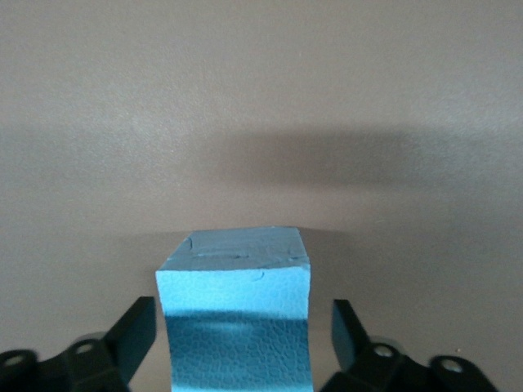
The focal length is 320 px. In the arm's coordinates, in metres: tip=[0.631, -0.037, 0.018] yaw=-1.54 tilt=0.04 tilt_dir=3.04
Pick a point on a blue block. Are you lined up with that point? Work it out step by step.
Blue block: pixel (235, 314)
Going straight down, the gripper lands at: (244, 319)
Offset right in the image ≈ 0.001 m
Offset up in the image ≈ 0.026 m
Image right, in the arm's axes = (cos(yaw), sin(yaw)) = (cos(-1.54), sin(-1.54)) = (0.031, -1.000)
Image up, in the arm's axes = (-sin(yaw), cos(yaw)) = (1.000, 0.031)
Move = offset right × image right + offset up × image up = 0.001 × (0.031, -1.000) + 0.026 × (1.000, 0.031) = (0.026, 0.000) m
Goal = tip + move = (0.631, -0.037) + (0.026, 0.000) = (0.657, -0.037) m
Distance to move = √(0.026² + 0.000²) = 0.026 m
Lined up (within 0.02 m)? 0.026 ≥ 0.02, so no
